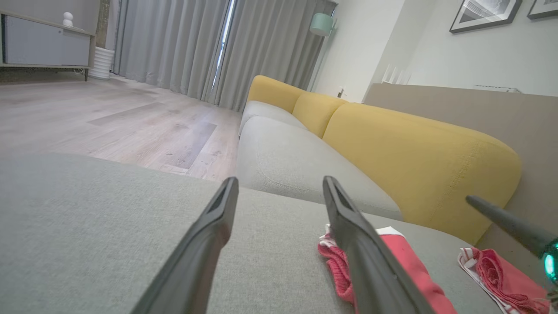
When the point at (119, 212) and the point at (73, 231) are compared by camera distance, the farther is the point at (119, 212).
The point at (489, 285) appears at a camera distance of 34.7 cm.
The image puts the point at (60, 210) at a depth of 23.4 cm.
